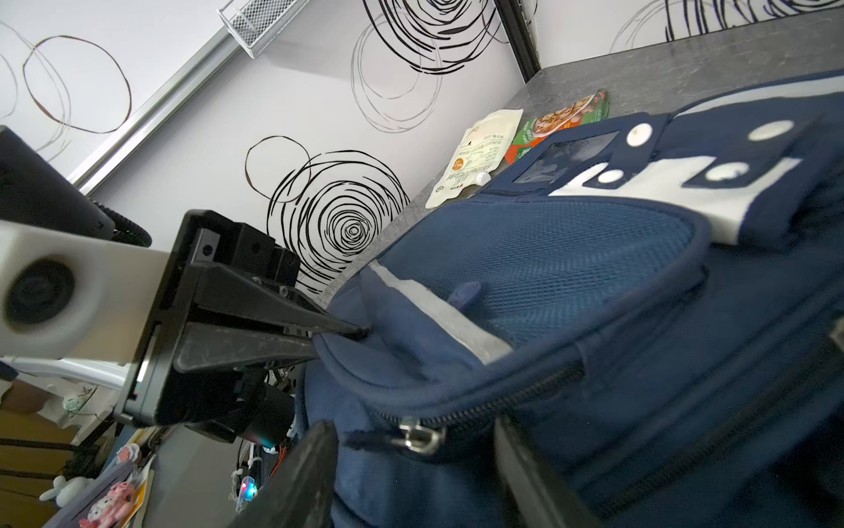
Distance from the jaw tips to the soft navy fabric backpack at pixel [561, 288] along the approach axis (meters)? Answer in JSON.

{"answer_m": 0.041}

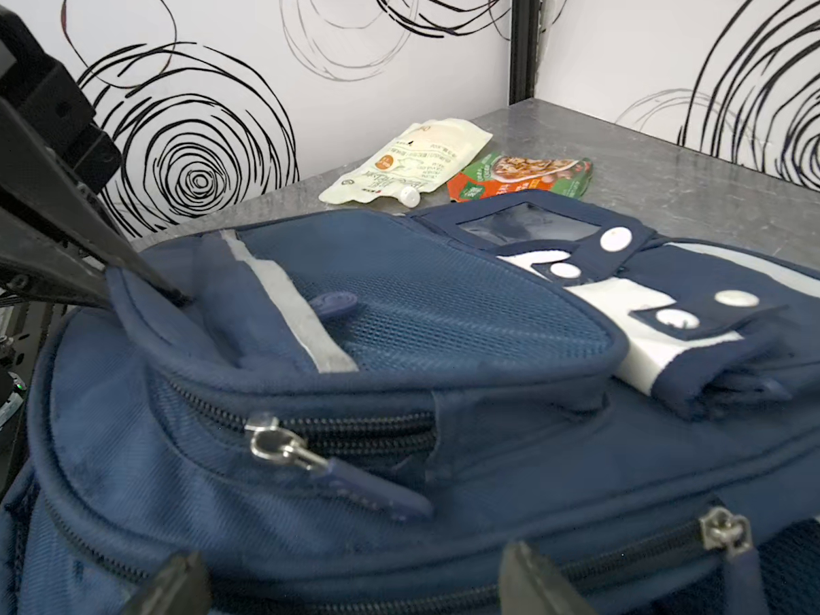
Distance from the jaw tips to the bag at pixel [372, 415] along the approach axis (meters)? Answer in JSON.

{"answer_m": 0.021}

